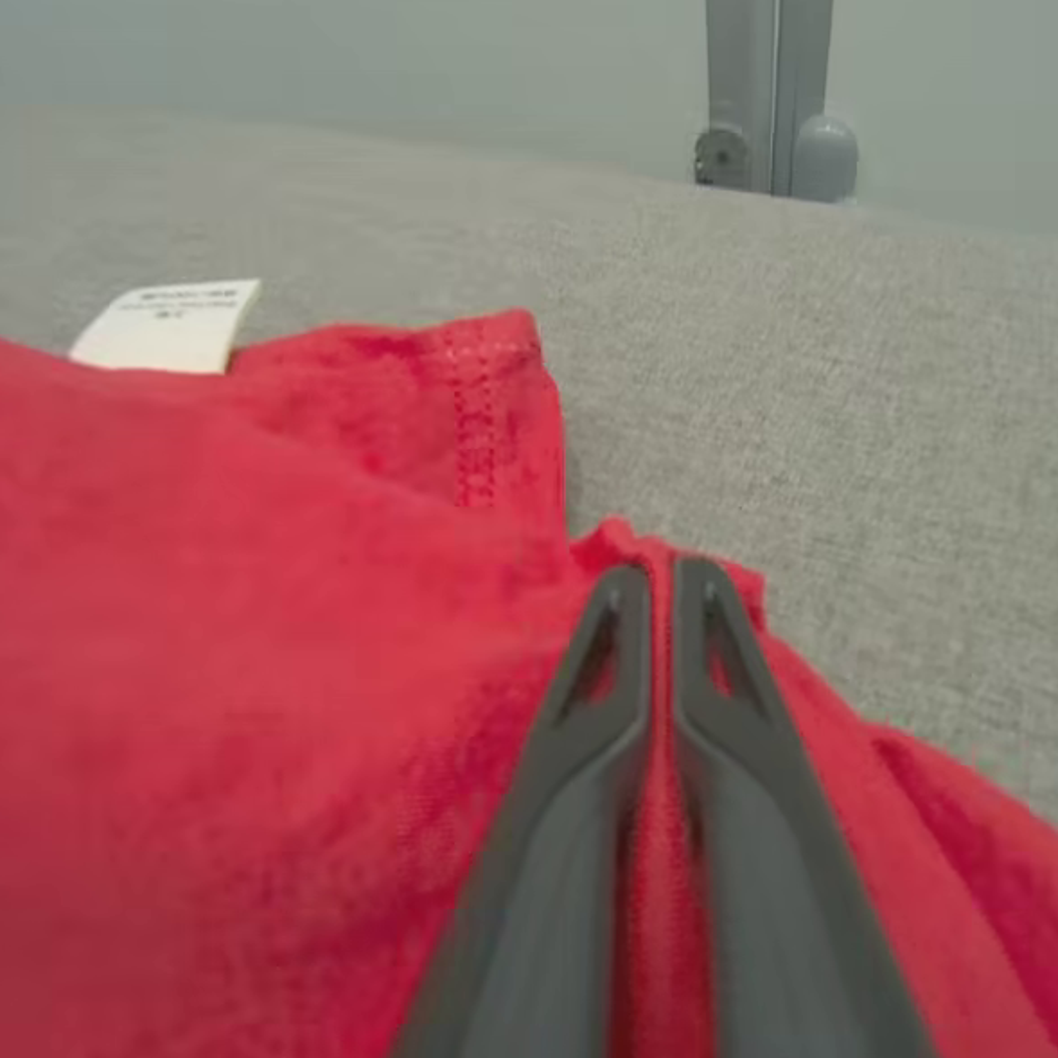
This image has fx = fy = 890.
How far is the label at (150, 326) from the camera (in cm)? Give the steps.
Physical size ≈ 2.8 cm
Edges: (87, 326), (238, 326)
Apparent size = 238 − 87 = 151 px
Distance = focal length × physical size / apparent size = 890 × 2.8 / 151 = 16.5 cm
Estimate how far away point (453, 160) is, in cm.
27.5
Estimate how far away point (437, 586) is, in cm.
12.7
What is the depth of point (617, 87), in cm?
54.7
